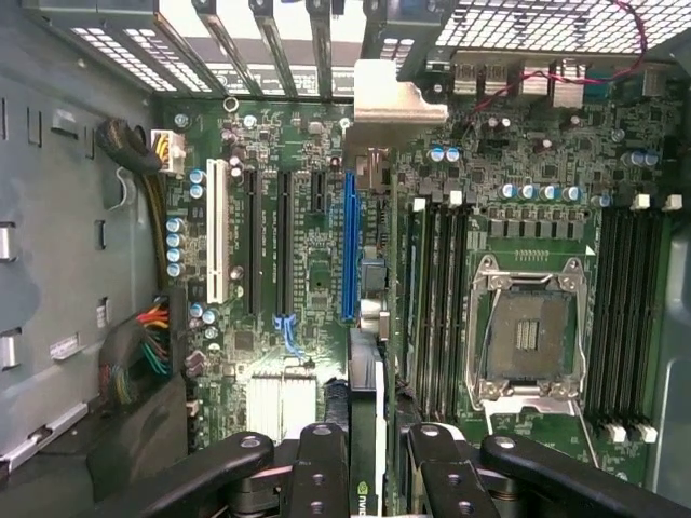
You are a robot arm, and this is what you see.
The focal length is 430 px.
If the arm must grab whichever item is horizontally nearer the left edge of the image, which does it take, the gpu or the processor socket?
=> the gpu
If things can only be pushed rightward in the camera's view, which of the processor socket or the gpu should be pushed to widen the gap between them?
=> the processor socket
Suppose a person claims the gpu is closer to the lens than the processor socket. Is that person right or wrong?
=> right
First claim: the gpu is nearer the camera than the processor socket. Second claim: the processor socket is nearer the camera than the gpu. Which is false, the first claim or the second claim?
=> the second claim
